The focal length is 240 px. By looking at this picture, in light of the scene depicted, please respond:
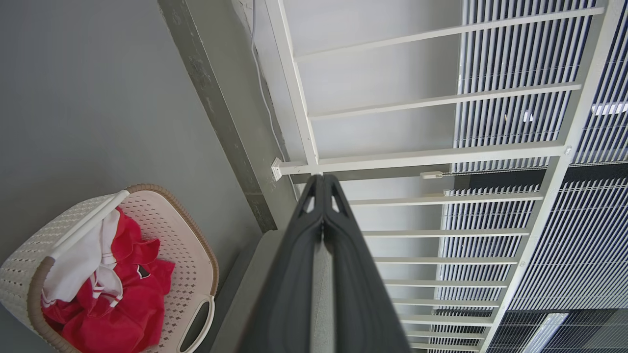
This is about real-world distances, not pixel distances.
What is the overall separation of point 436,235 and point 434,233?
11 mm

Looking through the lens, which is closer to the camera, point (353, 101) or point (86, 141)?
point (86, 141)

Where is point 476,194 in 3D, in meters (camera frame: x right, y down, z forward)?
(0.664, 0.106, 0.961)

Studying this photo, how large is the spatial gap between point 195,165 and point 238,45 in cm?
42.1

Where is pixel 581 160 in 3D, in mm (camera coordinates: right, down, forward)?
(990, -30, 832)

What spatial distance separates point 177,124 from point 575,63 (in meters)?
1.121

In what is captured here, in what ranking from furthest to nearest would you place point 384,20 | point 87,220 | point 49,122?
point 384,20
point 49,122
point 87,220

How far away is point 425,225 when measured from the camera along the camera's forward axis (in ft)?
4.029

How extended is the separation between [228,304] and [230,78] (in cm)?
63.3

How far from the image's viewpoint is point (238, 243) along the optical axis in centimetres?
81.3

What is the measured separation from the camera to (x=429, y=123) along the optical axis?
101.4 cm

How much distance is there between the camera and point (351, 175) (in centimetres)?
115.1

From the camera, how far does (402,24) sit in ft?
2.717

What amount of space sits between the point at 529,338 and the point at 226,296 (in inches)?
77.04

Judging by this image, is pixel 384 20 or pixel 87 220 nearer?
pixel 87 220

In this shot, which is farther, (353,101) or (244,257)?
(353,101)

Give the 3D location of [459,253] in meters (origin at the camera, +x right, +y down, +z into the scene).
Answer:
(0.706, 0.407, 1.137)

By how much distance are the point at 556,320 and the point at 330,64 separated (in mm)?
1933

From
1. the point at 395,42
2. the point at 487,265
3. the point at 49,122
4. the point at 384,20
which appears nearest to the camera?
the point at 49,122

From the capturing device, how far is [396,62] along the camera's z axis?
0.901 meters

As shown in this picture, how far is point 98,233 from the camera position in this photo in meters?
0.370

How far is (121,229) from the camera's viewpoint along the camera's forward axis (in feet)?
1.340

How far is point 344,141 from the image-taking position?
1128 millimetres
